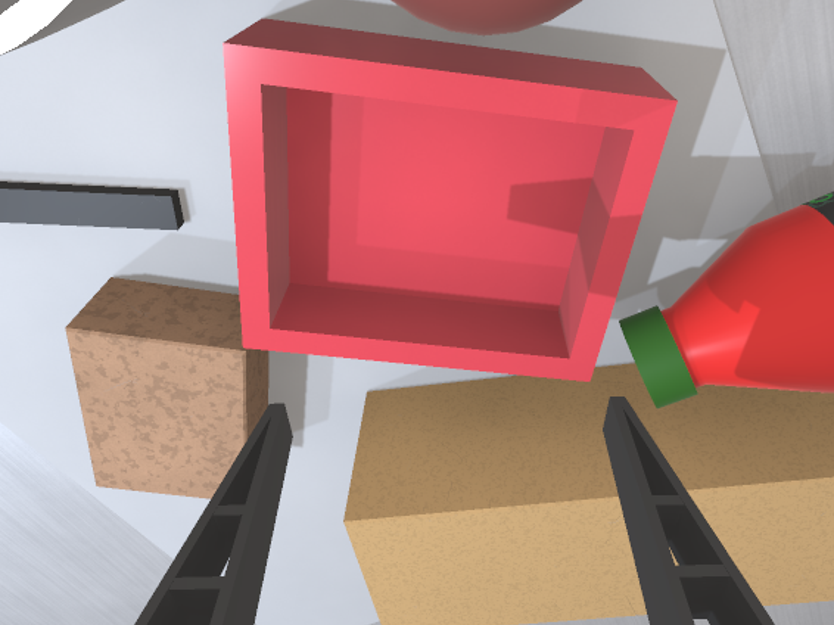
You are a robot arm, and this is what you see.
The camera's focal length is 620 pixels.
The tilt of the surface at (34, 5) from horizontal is 0 deg.
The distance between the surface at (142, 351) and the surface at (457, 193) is 110 mm.
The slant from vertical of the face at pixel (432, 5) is 34 deg.
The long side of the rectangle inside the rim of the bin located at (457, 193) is 91 mm.
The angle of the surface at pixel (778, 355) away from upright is 63 deg.
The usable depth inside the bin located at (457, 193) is 25 mm.
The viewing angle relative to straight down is 35 deg.
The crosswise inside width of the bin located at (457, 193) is 73 mm.
